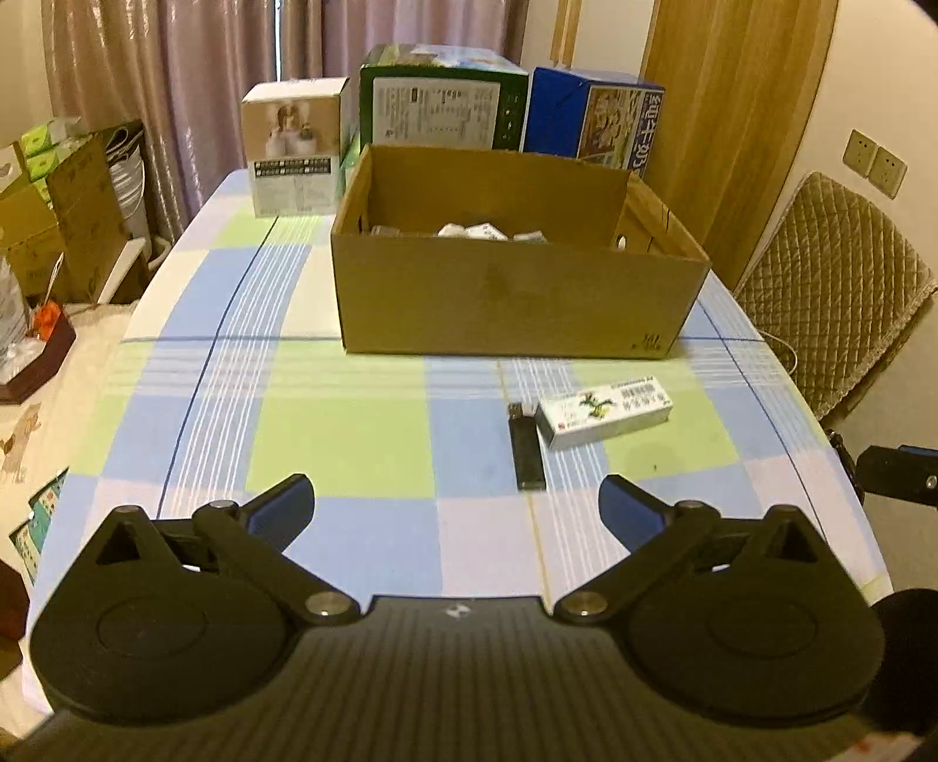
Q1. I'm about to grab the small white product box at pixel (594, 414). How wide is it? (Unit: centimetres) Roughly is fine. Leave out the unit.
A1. 5

